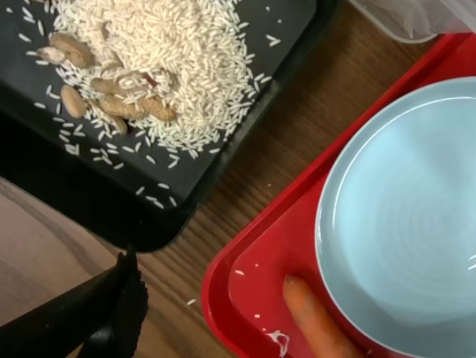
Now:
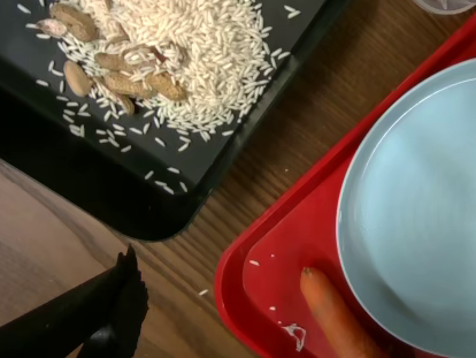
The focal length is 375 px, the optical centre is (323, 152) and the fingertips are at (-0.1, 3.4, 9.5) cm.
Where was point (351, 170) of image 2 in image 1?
[328, 184]
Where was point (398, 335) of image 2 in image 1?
[377, 339]
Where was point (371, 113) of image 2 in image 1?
[347, 130]
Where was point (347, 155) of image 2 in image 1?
[325, 170]
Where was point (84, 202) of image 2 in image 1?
[79, 216]
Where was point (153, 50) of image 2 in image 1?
[145, 75]
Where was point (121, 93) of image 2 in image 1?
[114, 115]
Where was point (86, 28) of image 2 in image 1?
[83, 56]
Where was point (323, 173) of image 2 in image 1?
[303, 187]
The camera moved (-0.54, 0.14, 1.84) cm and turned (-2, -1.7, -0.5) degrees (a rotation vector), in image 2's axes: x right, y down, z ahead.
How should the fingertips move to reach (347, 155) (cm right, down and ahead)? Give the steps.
Match in image 1: (325, 170)
Lens distortion: small
With the camera's turn undone = (325, 170) rotated by (2, 1.7, 0.5) degrees = (336, 157)
Shift in x = 336 - 347 = -11 px
Pixels from centre = 336 - 323 = 13 px
Depth = (focal length * move right - pixels from centre * move ahead) / shift = (375 * (-0.54) - 13 * 1.84) / (-11) = (-202.5 - 23.92) / (-11) = -226.42 / (-11) = 20.6 cm
Right of the camera = (x - centre x) * depth / focal length = (347 - 323) * 20.6 / 375 = 1.3 cm
Down from the camera = (y - centre y) * depth / focal length = (155 - 152) * 20.6 / 375 = 0.2 cm
Offset = (right, down, depth) - fingertips = (1.3, 0.2, 20.6) - (-0.1, 3.4, 9.5) = (1.4, -3.2, 11.1) cm
Would the fingertips close on that exact spot? no
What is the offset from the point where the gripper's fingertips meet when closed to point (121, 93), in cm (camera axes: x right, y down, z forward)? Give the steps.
Match in image 1: (114, 115)
Lens distortion: small
With the camera's turn undone = (114, 115) rotated by (2, 1.7, 0.5) degrees = (128, 101)
Shift in y = 101 - 93 = 8 px, too small to triangulate
Estimated depth: about 20.1 cm
Right of the camera: about -11.0 cm
Down from the camera: about -3.1 cm
Offset = (right, down, depth) - fingertips = (-11.0, -3.1, 20.1) - (-0.1, 3.4, 9.5) = (-10.9, -6.5, 10.6) cm
Would the fingertips close on that exact spot? no
